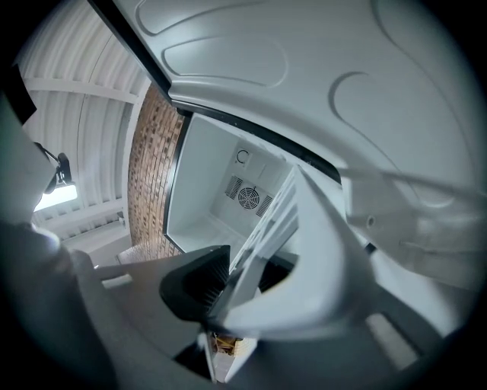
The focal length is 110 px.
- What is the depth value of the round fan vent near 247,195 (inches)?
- about 16.5 in
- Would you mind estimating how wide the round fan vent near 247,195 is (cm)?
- about 7.7 cm
